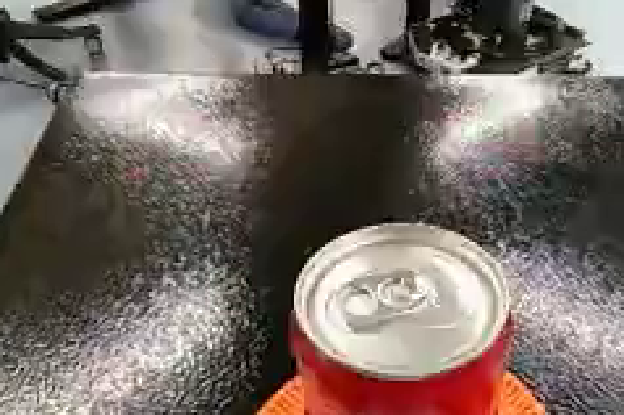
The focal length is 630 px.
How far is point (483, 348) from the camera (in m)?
0.147
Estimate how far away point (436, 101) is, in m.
0.464
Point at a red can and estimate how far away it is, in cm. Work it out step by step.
Position in the image: (405, 305)
Opposite edges: (305, 393), (496, 393)
Apparent span = 496 - 305 = 191 px
True span ≈ 4.9 cm
Depth = focal length · true span / apparent span = 630 · 4.9 / 191 = 16.2 cm
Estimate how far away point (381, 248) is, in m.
0.170
